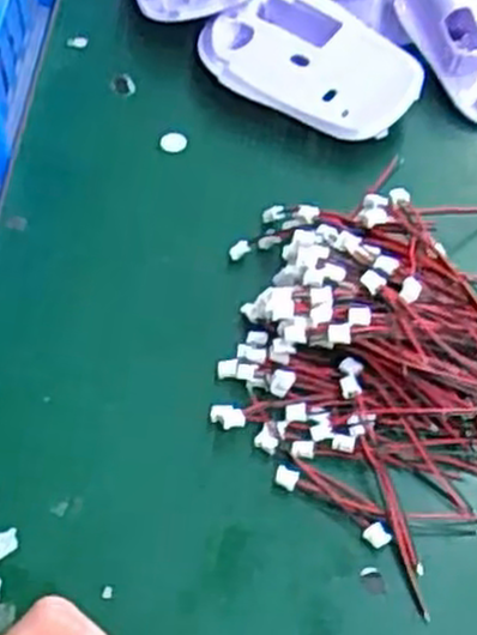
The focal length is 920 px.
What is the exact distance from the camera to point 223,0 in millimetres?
415

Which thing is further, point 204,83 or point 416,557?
point 204,83

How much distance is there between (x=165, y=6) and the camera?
0.415m

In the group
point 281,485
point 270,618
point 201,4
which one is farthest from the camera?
point 201,4

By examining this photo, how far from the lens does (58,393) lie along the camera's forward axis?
1.060ft

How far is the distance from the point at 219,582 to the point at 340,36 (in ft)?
0.775

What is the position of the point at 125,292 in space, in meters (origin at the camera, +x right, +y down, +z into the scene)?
(-0.042, -0.008, 0.353)

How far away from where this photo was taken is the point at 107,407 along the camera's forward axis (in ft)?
1.051

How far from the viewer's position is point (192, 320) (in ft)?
1.119

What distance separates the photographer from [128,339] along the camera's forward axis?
338mm

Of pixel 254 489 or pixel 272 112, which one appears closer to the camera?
pixel 254 489

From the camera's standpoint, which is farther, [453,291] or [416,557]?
[453,291]

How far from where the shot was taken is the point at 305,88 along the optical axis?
0.388 metres

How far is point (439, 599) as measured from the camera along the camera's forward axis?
0.896ft

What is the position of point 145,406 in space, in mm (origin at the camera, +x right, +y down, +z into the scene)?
(-32, 31, 320)

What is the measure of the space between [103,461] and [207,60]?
183 millimetres

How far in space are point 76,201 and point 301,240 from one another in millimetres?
105

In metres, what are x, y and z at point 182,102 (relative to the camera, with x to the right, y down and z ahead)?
(-0.022, -0.088, 0.399)

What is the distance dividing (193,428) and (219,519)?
35mm

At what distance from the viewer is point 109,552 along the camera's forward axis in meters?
0.287

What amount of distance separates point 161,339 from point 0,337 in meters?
0.057

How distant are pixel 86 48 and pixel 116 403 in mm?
188

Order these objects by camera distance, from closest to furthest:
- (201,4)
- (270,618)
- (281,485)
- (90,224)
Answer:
(270,618), (281,485), (90,224), (201,4)
